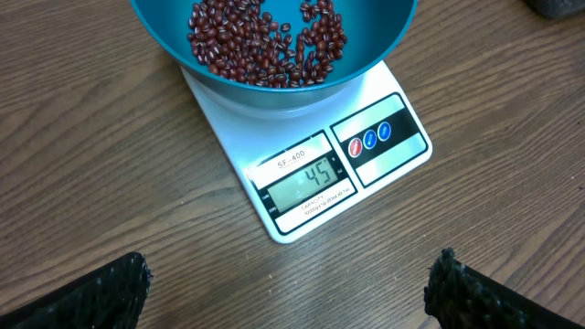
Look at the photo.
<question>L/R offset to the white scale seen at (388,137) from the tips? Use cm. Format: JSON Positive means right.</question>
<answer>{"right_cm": 7.7}</answer>
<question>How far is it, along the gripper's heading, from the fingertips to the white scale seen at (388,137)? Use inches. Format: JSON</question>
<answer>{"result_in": 6.1}</answer>
